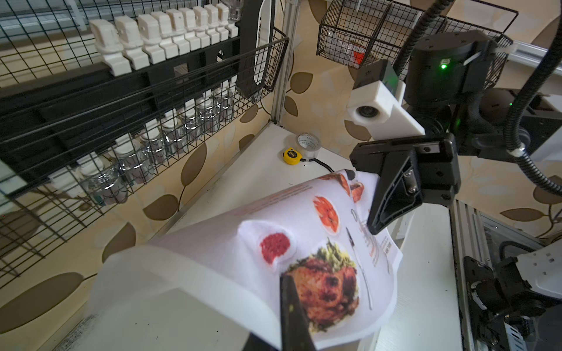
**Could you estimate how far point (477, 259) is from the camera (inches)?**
22.3 in

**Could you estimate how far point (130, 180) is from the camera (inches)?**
6.9 in

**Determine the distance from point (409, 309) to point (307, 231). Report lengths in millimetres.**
511 mm

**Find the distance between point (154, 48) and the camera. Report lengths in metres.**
0.151 m

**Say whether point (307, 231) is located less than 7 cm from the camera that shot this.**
no

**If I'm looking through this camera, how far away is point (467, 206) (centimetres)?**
69.0 cm

